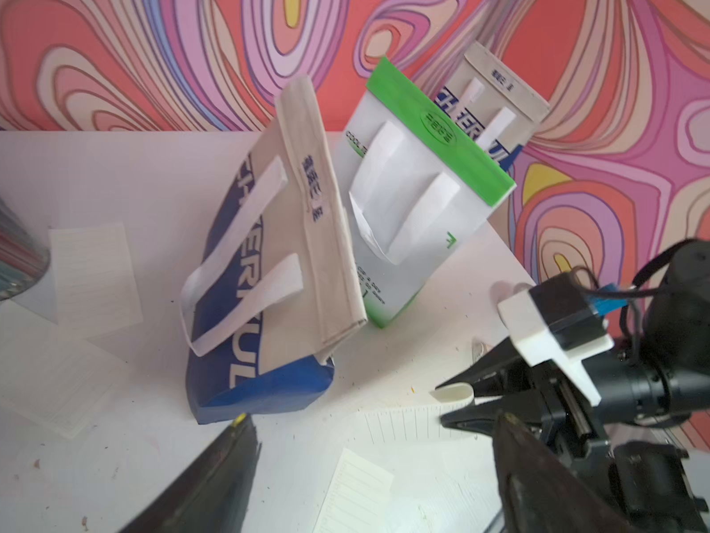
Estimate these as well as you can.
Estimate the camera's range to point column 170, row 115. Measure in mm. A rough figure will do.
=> ~523 millimetres
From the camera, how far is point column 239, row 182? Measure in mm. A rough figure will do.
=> ~290 millimetres
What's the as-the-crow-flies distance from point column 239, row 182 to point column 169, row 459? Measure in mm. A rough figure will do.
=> ~263 millimetres
